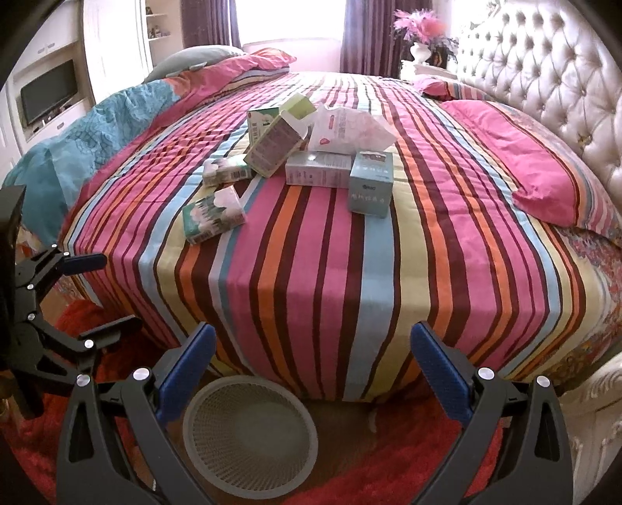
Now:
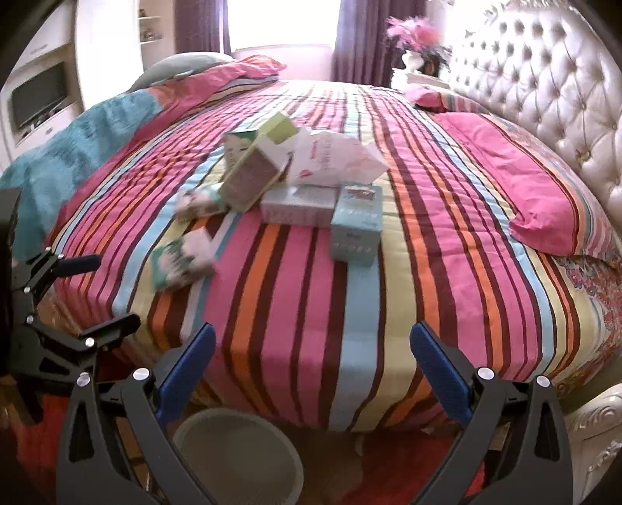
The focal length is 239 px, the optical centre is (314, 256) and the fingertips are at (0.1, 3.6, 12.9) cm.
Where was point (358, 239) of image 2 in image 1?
[373, 190]
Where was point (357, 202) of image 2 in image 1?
[371, 162]
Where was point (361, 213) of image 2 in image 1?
[374, 169]
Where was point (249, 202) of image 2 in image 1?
[273, 167]
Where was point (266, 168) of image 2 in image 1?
[290, 135]
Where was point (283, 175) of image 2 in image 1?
[304, 144]
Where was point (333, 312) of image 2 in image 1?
[352, 252]
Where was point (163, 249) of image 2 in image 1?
[194, 205]
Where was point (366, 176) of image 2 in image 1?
[378, 144]
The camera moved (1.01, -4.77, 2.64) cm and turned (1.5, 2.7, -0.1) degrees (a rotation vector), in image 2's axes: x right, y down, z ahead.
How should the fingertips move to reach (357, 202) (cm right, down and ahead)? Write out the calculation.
Match in image 1: (371, 162)
Lens distortion: too large to triangulate
Depth ~ 23.7 cm
Right of the camera ~ 4.5 cm
Down from the camera ~ -5.5 cm
From the fingertips = (right, down, depth) - fingertips = (4.5, -5.5, 23.7) - (0.1, 3.6, 12.9) = (4.4, -9.1, 10.8) cm
Would closing now pinch that exact spot? no
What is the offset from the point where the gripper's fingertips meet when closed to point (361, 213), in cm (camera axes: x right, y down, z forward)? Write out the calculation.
Match in image 1: (374, 169)
Lens distortion: too large to triangulate
Depth ~ 22.4 cm
Right of the camera = (x - centre x) * depth / focal length = (361 - 314) * 22.4 / 239 = 4.4 cm
Down from the camera = (y - centre y) * depth / focal length = (213 - 256) * 22.4 / 239 = -4.0 cm
From the fingertips = (right, down, depth) - fingertips = (4.4, -4.0, 22.4) - (0.1, 3.6, 12.9) = (4.3, -7.6, 9.5) cm
Would closing now pinch that exact spot? no
